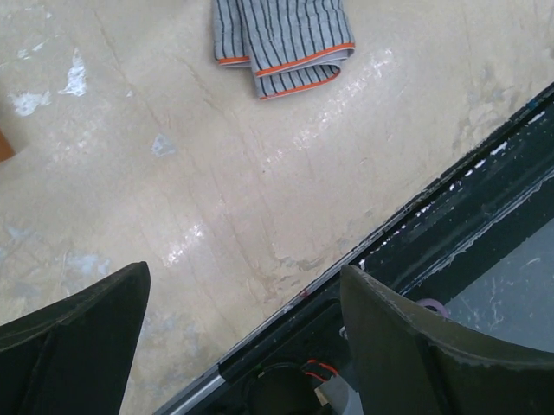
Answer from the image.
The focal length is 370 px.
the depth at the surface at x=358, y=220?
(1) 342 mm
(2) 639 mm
1
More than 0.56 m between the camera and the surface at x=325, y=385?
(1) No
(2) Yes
1
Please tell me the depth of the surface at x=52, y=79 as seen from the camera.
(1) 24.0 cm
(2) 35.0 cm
1
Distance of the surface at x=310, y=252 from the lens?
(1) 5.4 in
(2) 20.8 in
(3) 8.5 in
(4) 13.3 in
4
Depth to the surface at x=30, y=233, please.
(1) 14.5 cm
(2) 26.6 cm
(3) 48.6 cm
2
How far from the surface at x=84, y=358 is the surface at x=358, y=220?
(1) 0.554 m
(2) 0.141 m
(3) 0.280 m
3
